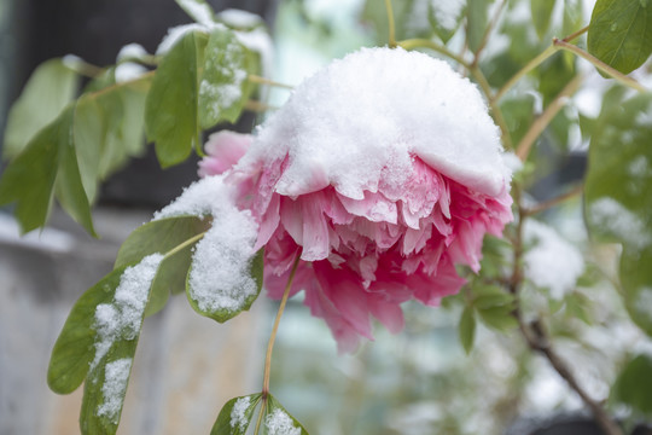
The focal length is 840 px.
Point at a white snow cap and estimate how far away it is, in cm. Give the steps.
Position in the image: (382, 127)
Opposite edges: (258, 129), (493, 122)
Size in the image = √((493 − 258)² + (129 − 122)²) = 235 px
True size ≈ 11.2 cm
Distance = focal length × true size / size in the image = 840 × 11.2 / 235 = 40.0 cm
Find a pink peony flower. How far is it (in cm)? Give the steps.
Position in the image: (374, 189)
Opposite edges: (309, 307), (444, 63)
Size in the image = √((444 − 309)² + (307 − 63)²) = 279 px
True size ≈ 13.6 cm
Distance = focal length × true size / size in the image = 840 × 13.6 / 279 = 40.9 cm
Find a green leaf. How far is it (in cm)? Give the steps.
Position in the image: (175, 100)
Opposite edges: (164, 167), (187, 33)
Size in the image = √((187 − 164)² + (167 − 33)²) = 136 px
True size ≈ 7.7 cm
Distance = focal length × true size / size in the image = 840 × 7.7 / 136 = 47.6 cm
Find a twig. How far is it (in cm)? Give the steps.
Position in the image: (599, 64)
Opposite edges: (553, 39), (646, 91)
Size in the image = √((646 − 553)² + (91 − 39)²) = 107 px
True size ≈ 5.0 cm
Distance = focal length × true size / size in the image = 840 × 5.0 / 107 = 39.3 cm
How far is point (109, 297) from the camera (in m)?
0.417
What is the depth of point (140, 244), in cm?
44.4
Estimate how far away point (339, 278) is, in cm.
45.3
